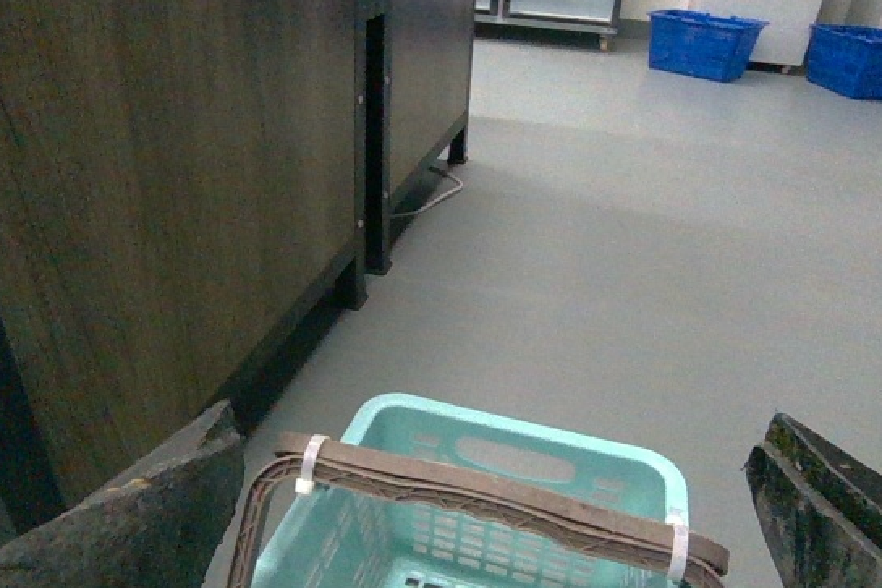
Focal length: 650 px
The depth of the brownish-mauve handle @ (x=596, y=532) is 34.6 centimeters.
The arm's lateral step to align the jaws with the brownish-mauve handle @ (x=596, y=532) is 7.1 centimeters right.
From the hand camera's perspective, the brownish-mauve handle @ (x=596, y=532) is offset from the gripper centerline by 21.4 centimeters down.
